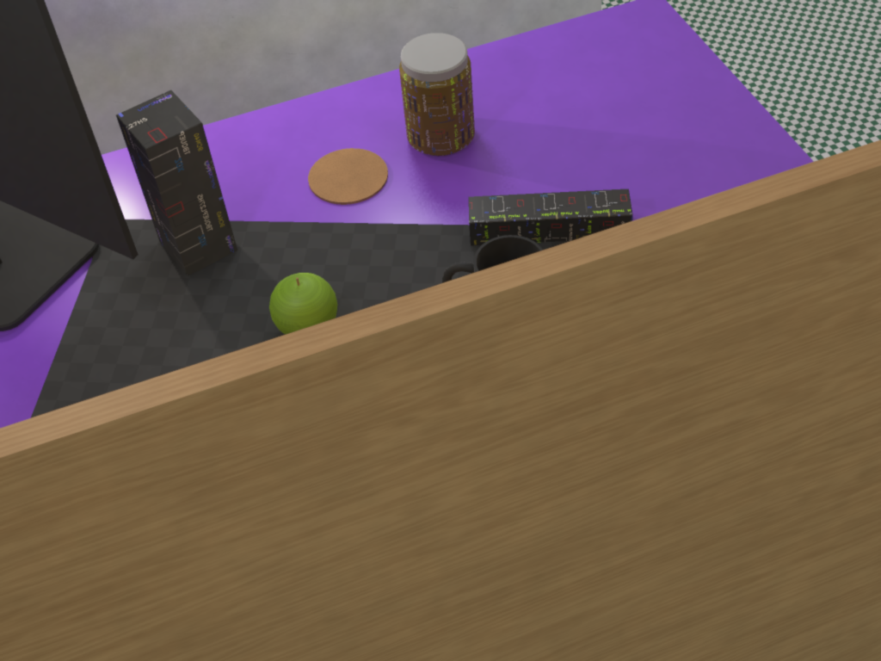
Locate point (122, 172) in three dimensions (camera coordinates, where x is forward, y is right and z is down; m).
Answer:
(1.510, -0.402, -0.200)

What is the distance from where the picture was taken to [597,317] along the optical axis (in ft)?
2.415

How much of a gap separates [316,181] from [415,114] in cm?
14.6

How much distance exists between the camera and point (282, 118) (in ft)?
5.117

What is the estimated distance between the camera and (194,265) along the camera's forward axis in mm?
1377

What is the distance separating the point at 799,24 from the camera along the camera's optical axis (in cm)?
265.6

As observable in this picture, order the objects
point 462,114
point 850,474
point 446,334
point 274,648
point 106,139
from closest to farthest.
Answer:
point 446,334
point 274,648
point 850,474
point 462,114
point 106,139

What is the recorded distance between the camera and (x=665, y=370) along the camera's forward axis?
0.806 metres

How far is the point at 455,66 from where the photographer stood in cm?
139.7

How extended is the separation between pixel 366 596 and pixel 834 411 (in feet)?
1.281

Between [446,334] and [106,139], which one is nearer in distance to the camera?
[446,334]

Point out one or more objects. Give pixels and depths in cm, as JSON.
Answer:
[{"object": "box", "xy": [548, 214], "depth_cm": 135.6}, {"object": "coaster", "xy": [348, 176], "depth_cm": 147.1}]

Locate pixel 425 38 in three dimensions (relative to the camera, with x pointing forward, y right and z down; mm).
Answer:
(1436, -18, -351)

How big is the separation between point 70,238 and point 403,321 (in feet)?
2.833

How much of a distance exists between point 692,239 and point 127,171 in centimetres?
97.6

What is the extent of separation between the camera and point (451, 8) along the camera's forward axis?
5.962 ft

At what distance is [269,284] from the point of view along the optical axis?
136.6cm

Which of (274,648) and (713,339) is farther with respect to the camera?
(274,648)
